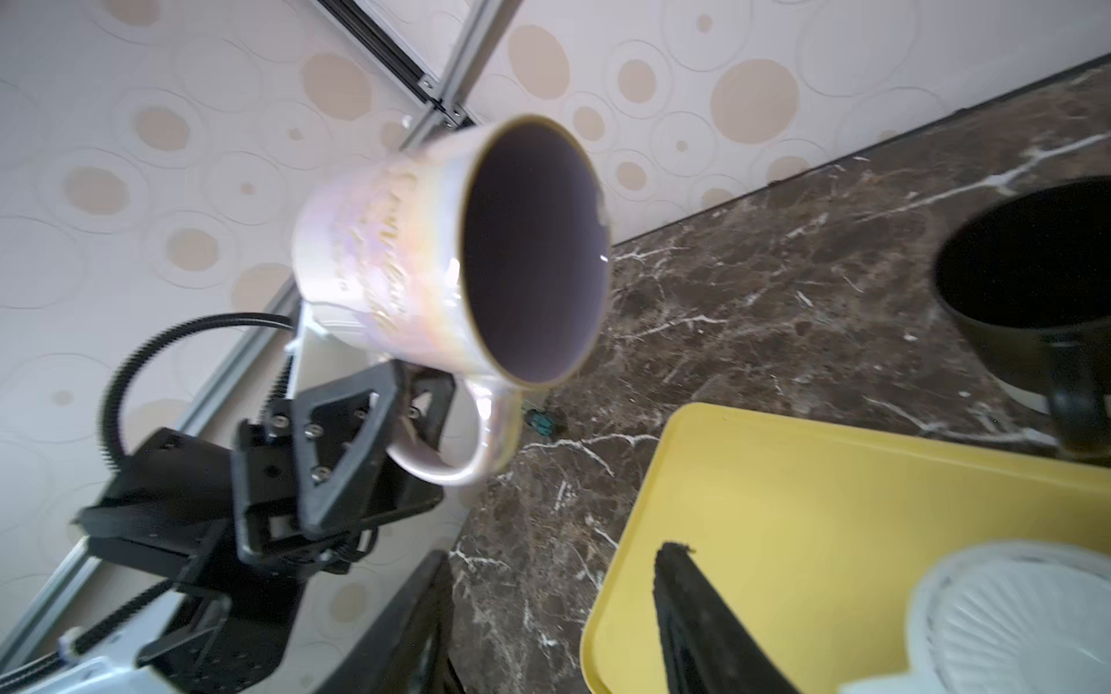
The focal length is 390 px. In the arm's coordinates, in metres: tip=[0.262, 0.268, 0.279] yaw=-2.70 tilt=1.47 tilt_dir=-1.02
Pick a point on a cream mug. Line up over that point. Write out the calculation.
Cream mug: at (453, 244)
Going straight down, the gripper lands: below the image
Error right in the image ≈ 0.020 m
Error up in the image ≈ 0.057 m
Image right, in the arm's axes = (cos(yaw), sin(yaw)) = (cos(-2.70), sin(-2.70)) = (-0.904, -0.427)
Image up, in the arm's axes = (-sin(yaw), cos(yaw)) = (0.427, -0.904)
Move = error right × image right + error up × image up = 0.020 × (-0.904, -0.427) + 0.057 × (0.427, -0.904) = (0.006, -0.060) m
New position = tip + move = (0.262, 0.268) + (0.006, -0.060) = (0.268, 0.208) m
Distance to move = √(0.006² + (-0.060)²) = 0.060 m
Lined up before the move (within 0.02 m)? 0.060 ≥ 0.02, so no
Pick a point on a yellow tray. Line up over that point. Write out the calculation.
Yellow tray: at (816, 514)
Going straight down, the gripper lands: below the image
Error right in the image ≈ 0.013 m
Error up in the image ≈ 0.120 m
Image right, in the arm's axes = (cos(yaw), sin(yaw)) = (cos(-2.70), sin(-2.70)) = (-0.904, -0.427)
Image up, in the arm's axes = (-sin(yaw), cos(yaw)) = (0.427, -0.904)
Move = error right × image right + error up × image up = 0.013 × (-0.904, -0.427) + 0.120 × (0.427, -0.904) = (0.039, -0.114) m
New position = tip + move = (0.262, 0.268) + (0.039, -0.114) = (0.301, 0.154) m
Distance to move = √(0.039² + (-0.114)²) = 0.120 m
Lined up before the move (within 0.02 m)? 0.120 ≥ 0.02, so no
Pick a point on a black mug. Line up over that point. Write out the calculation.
Black mug: at (1008, 305)
Going straight down, the gripper lands: below the image
Error right in the image ≈ 0.176 m
Error up in the image ≈ 0.155 m
Image right, in the arm's axes = (cos(yaw), sin(yaw)) = (cos(-2.70), sin(-2.70)) = (-0.904, -0.427)
Image up, in the arm's axes = (-sin(yaw), cos(yaw)) = (0.427, -0.904)
Move = error right × image right + error up × image up = 0.176 × (-0.904, -0.427) + 0.155 × (0.427, -0.904) = (-0.093, -0.215) m
New position = tip + move = (0.262, 0.268) + (-0.093, -0.215) = (0.169, 0.053) m
Distance to move = √((-0.093)² + (-0.215)²) = 0.234 m
Lined up before the move (within 0.02 m)? 0.234 ≥ 0.02, so no
